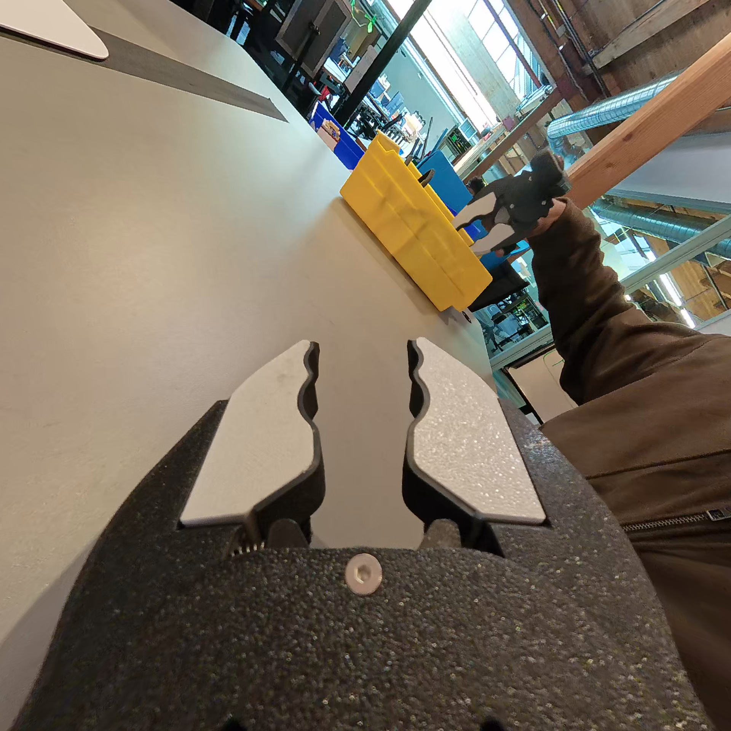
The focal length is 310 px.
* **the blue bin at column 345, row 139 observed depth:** 97.2 cm
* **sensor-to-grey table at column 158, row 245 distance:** 18.2 cm
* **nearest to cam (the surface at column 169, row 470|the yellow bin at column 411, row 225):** the surface at column 169, row 470
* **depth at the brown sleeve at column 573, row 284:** 51.1 cm
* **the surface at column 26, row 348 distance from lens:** 11.2 cm
